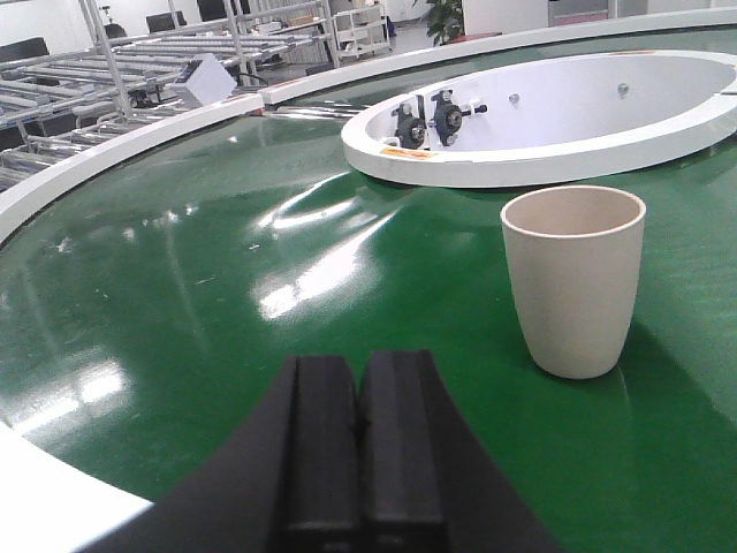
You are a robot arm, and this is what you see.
[request] which of the conveyor at column 232, row 265 and the cream cup at column 572, row 282 does the camera see from farther away
1) the conveyor
2) the cream cup
[reply] 1) the conveyor
[request] Please tell me the depth of pixel column 491, row 38 as seen from the camera.
1) 222.9 in
2) 33.6 in
3) 118.6 in
4) 63.1 in
[reply] 4) 63.1 in
[request] How far does the camera sit from pixel column 565, row 521?
1) 4.7 in
2) 10.4 in
[reply] 2) 10.4 in
[request] Tell me if pixel column 641, row 76 is farther away than pixel column 340, row 86.
1) Yes
2) No
[reply] 2) No
[request] If I drew a straight line from the cream cup at column 572, row 282 to the conveyor at column 232, row 265, how long would it be?
1) 27.3 in
2) 14.8 in
3) 50.4 in
4) 92.9 in
[reply] 2) 14.8 in
[request] Quick one: depth of pixel column 709, row 74?
1) 34.5 in
2) 70.7 in
[reply] 1) 34.5 in
